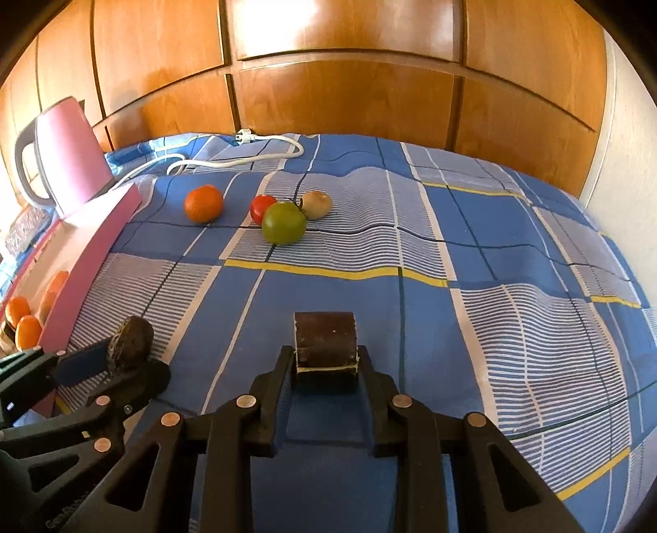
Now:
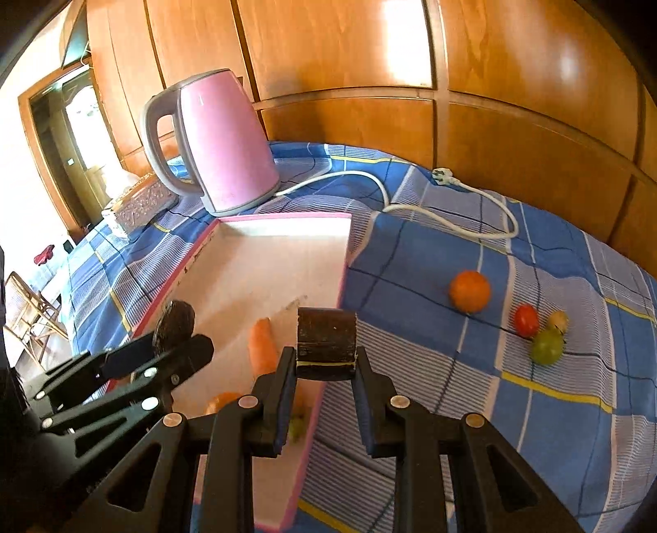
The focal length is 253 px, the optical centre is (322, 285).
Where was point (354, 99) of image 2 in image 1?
[169, 94]
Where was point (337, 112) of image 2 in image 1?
[158, 110]
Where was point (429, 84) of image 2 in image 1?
[223, 61]
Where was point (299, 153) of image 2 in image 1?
[133, 155]
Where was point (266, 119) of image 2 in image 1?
[111, 132]
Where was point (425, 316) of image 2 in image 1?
[166, 237]
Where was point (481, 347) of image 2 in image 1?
[210, 246]
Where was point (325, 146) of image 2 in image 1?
[150, 143]
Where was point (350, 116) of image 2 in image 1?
[167, 110]
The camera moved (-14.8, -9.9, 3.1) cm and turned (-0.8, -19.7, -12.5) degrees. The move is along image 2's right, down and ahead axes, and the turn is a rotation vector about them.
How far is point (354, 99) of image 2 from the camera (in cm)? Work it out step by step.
Match in image 1: (169, 94)
Lens distortion: too large to triangulate
Depth by eye ≈ 34.9 cm
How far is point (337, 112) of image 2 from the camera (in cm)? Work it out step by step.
Match in image 1: (158, 110)
Lens distortion: too large to triangulate
Depth by eye ≈ 38.3 cm
